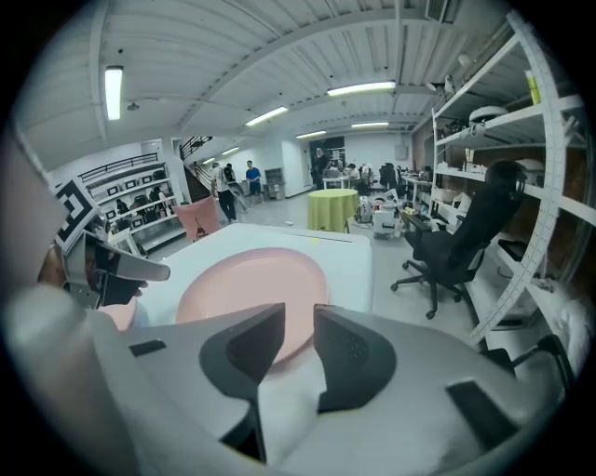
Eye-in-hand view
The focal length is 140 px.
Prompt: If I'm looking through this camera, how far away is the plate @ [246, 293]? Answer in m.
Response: 0.243 metres

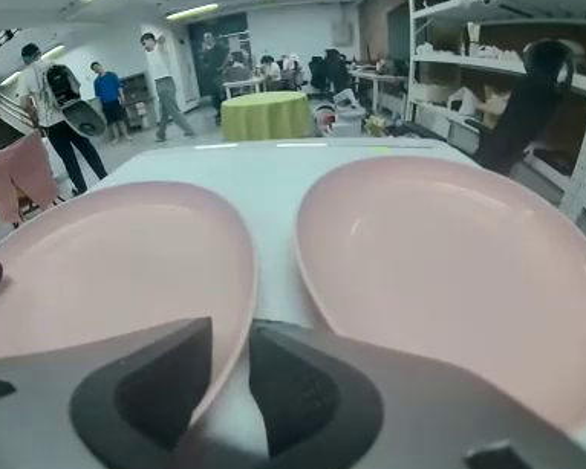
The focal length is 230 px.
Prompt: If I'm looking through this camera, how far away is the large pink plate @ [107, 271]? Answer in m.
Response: 0.125 metres

